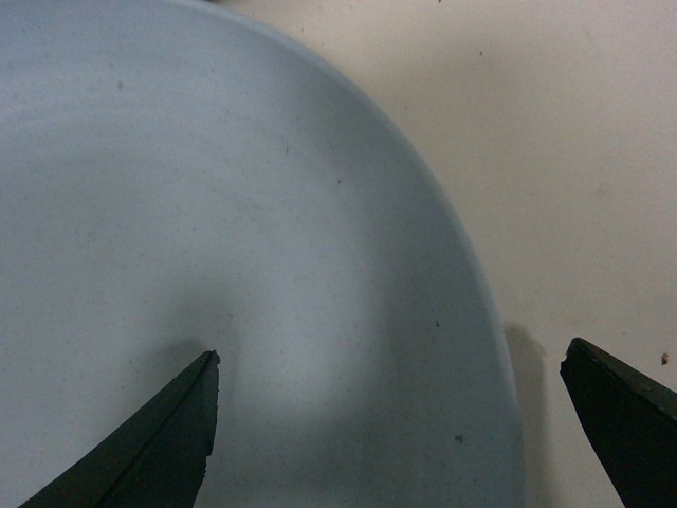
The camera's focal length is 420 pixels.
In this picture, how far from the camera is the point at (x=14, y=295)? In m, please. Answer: 0.119 m.
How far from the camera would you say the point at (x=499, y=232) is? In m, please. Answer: 0.124 m.
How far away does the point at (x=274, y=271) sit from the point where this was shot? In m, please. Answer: 0.115 m.
